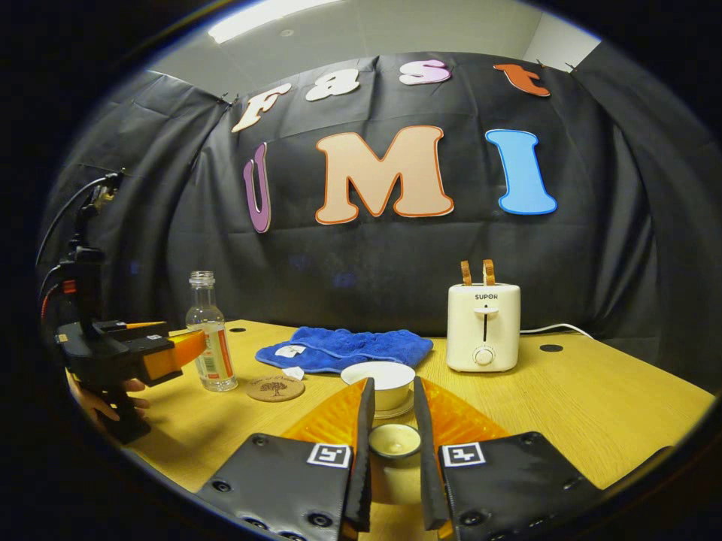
Of the spot at pixel (339, 180) and the bottle located at (210, 338), which lies nearer to the camera? Tell me briefly.
Looks like the bottle located at (210, 338).
Depth order question: does the coaster located at (275, 388) come after the teacup lid located at (395, 439) going away from the camera? (yes/no)
Yes
Can you tell how far the spot at pixel (552, 254) is from the camera? Tell me briefly.
It's 464mm away.
Depth of the spot at pixel (362, 311) from the viewer? Tell me briefly.
682mm or so.
